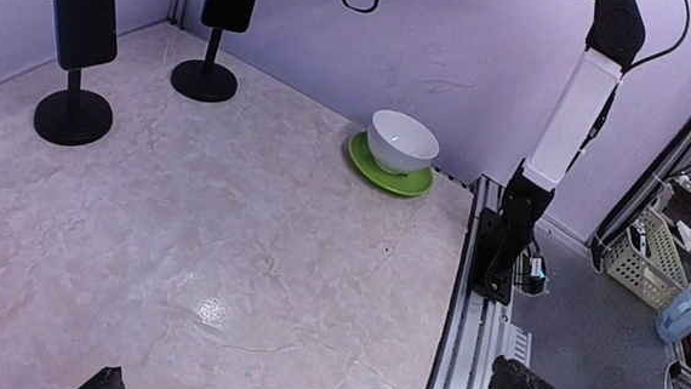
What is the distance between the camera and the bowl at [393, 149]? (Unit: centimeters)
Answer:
About 61.1 cm
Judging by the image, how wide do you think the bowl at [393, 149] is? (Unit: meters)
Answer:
About 0.107 m
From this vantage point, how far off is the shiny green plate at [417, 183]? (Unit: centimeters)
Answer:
About 65.7 cm
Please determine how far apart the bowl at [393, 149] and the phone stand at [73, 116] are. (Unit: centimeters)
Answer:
About 45.0 cm
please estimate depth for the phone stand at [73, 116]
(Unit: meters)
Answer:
About 0.509 m
